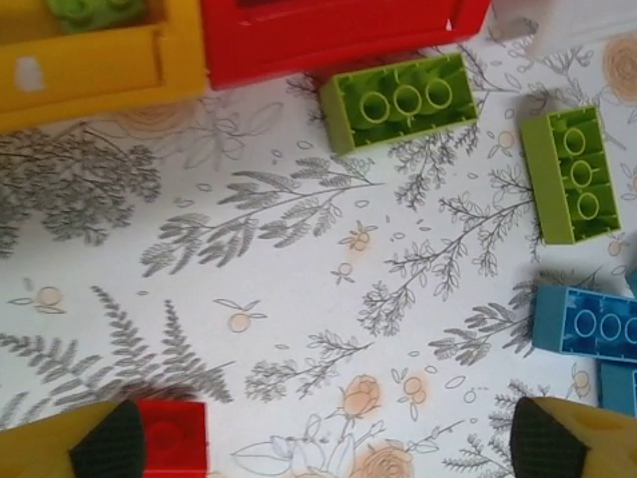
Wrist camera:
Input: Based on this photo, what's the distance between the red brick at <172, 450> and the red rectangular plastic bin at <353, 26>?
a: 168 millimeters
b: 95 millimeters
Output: a
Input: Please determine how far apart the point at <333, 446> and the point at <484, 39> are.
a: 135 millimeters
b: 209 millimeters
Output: b
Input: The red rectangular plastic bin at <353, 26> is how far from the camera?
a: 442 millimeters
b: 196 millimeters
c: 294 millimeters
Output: b
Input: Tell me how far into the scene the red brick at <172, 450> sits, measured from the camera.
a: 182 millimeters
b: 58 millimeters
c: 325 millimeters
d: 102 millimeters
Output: a
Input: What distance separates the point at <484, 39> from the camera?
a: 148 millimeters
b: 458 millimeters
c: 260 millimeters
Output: c
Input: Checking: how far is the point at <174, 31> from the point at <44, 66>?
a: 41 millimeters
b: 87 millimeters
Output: a
